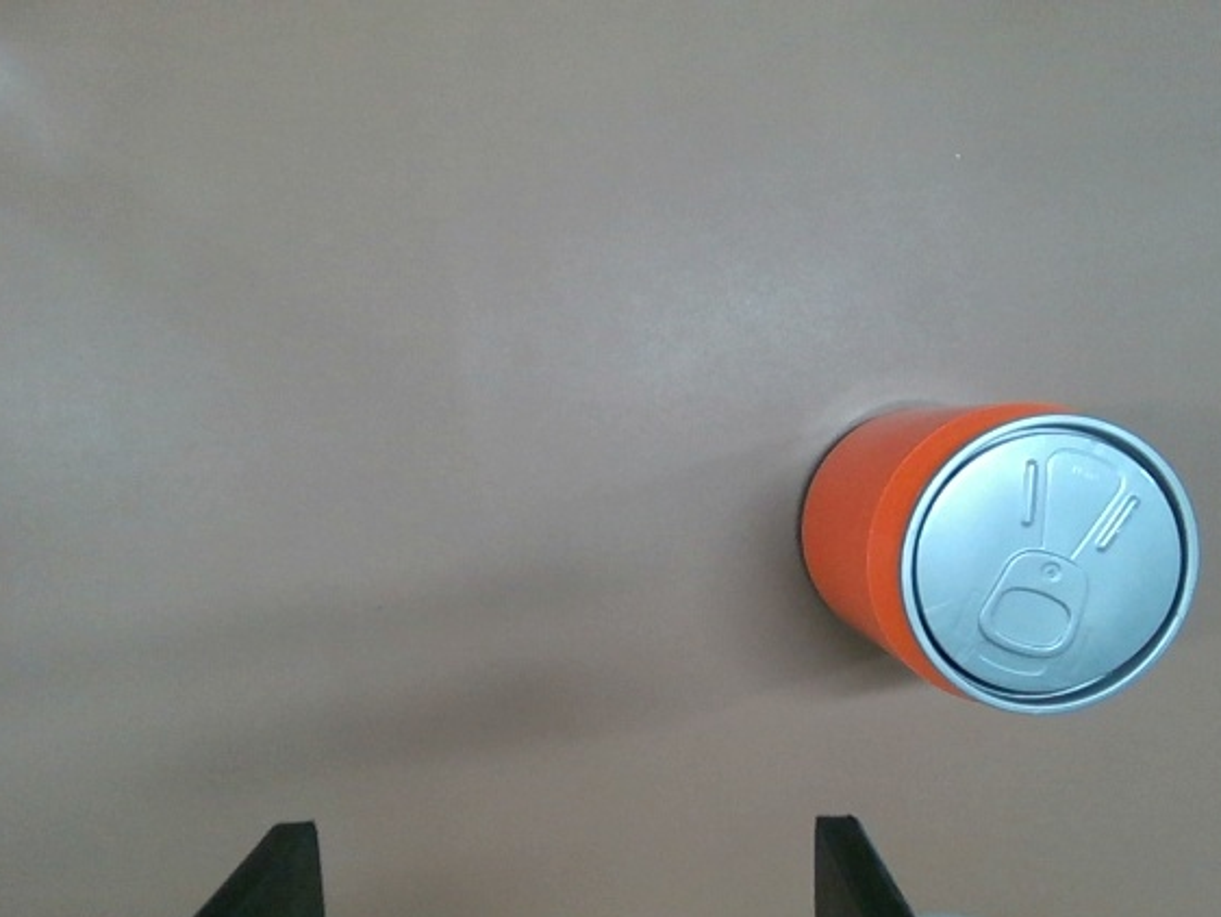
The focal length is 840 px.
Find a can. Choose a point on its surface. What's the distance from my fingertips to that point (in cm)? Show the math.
Where the fingertips would meet: pixel (569, 831), depth ≈ 16.4 cm
Can: pixel (1006, 544), depth ≈ 45.1 cm
Forward = object depth − fingertip depth = 45.1 − 16.4 = 28.7 cm
Right of the fingertips ≈ 21.6 cm
Down from the fingertips ≈ -4.9 cm
Total distance = √(forward² + right² + down²) = √(28.7² + 21.6² + (-4.9)²) = 36.3 cm
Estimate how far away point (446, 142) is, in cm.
61.2
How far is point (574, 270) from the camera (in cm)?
62.6
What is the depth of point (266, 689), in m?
0.664
